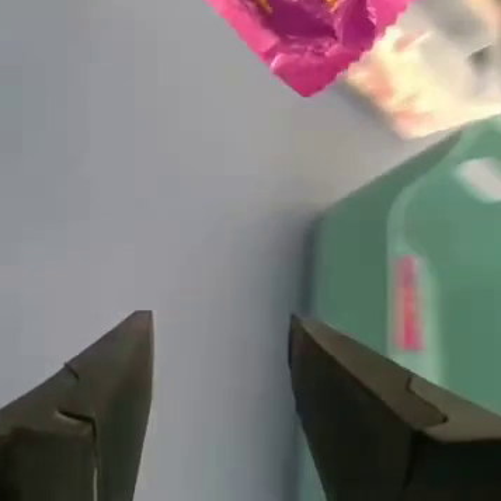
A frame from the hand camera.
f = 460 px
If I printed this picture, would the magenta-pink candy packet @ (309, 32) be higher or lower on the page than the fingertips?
higher
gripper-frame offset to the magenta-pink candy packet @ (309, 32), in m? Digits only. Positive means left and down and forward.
(-0.020, -0.067, 0.028)
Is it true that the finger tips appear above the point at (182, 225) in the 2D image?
no
